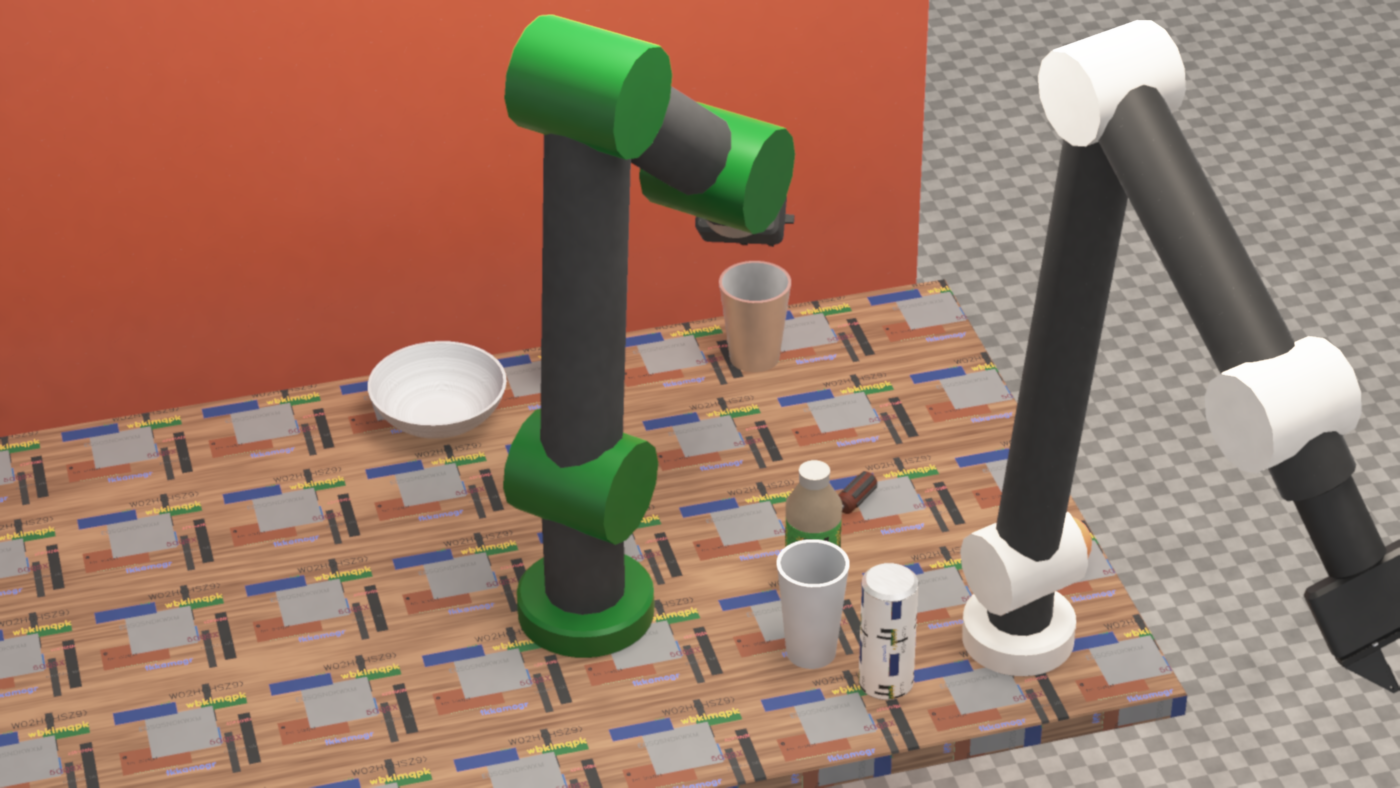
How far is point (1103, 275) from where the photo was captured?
8.938 ft

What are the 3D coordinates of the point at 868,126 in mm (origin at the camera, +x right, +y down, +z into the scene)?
(191, -303, 3554)

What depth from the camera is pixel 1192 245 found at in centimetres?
251.0

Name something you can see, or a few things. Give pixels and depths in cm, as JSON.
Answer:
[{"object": "can", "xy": [888, 631], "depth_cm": 294.6}, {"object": "screwdriver", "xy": [857, 491], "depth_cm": 322.0}]

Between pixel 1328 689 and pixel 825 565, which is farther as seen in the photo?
pixel 1328 689

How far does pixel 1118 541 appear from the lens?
173.84 inches

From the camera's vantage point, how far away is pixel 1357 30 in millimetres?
5513

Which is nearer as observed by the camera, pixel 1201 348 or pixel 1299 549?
pixel 1299 549

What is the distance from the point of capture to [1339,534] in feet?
8.12

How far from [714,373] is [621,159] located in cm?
66.9

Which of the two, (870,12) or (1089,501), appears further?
(1089,501)

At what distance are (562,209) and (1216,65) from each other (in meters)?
2.84

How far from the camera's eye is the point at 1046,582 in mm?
2974

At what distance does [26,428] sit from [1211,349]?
1.52 metres

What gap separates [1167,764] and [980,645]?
3.657 feet

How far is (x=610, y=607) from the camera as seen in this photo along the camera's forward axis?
3.06 metres

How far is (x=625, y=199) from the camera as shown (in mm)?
2812

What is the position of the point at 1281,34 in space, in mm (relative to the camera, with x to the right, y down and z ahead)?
(1021, -631, 5504)
